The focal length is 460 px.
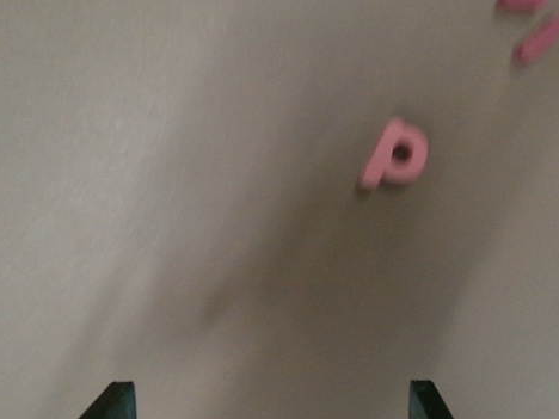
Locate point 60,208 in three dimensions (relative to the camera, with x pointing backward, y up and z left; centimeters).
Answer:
(-20.7, 0.0, 9.6)

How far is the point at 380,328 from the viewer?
0.230 metres

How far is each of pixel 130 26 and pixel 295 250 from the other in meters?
0.123

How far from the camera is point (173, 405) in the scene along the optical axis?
0.728 feet

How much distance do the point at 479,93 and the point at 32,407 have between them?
10.16 inches

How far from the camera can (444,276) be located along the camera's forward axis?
9.11 inches

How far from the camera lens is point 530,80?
0.226 m

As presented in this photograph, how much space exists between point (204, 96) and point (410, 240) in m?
0.120

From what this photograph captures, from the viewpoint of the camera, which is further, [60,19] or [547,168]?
[547,168]

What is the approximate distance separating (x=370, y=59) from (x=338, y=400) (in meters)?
0.169

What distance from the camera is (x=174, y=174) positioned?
8.31 inches

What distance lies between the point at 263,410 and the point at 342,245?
9.0 centimetres

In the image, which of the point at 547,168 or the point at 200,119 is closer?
the point at 200,119

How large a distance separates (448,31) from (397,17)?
0.027m

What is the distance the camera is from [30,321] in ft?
0.690

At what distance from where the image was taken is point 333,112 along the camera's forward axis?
0.217 meters

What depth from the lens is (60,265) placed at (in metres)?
0.209

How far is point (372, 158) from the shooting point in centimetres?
21.4

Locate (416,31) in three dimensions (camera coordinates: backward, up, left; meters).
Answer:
(-0.217, 0.084, -0.065)

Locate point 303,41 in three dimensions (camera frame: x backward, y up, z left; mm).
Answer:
(-211, 77, -11)
